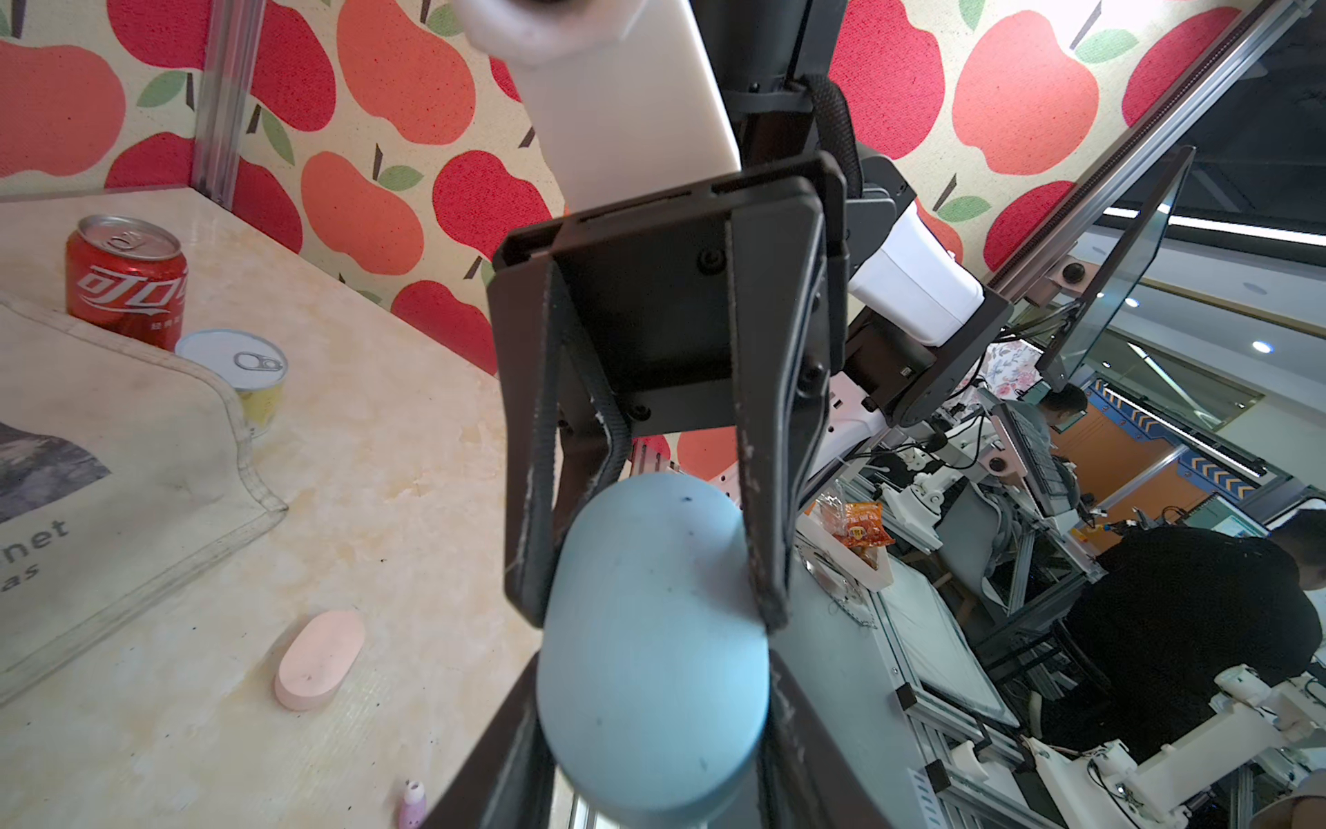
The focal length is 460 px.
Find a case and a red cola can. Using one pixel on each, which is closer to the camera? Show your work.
Case: pixel (650, 644), depth ≈ 7.4 cm
Red cola can: pixel (127, 282), depth ≈ 35.6 cm
Compare the depths: 7.4 < 35.6
Answer: case
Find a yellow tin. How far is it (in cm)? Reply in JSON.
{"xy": [235, 374], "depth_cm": 39.5}
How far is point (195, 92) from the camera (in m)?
0.613
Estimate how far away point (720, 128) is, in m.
0.109
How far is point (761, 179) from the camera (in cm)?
10.7
